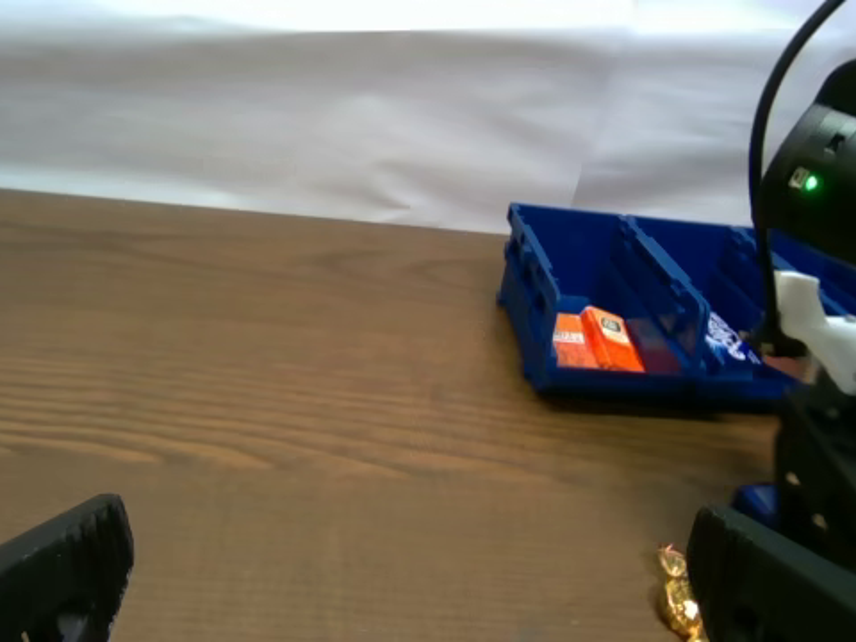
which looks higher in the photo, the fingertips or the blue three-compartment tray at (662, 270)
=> The blue three-compartment tray at (662, 270).
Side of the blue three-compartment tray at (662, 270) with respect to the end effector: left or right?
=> Right.
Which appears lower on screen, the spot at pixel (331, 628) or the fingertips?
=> The spot at pixel (331, 628).
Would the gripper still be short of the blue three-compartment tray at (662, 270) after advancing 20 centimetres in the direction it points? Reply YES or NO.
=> YES.
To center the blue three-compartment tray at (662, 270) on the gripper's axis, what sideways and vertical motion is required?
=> Right by 16.3 centimetres / down by 7.1 centimetres.
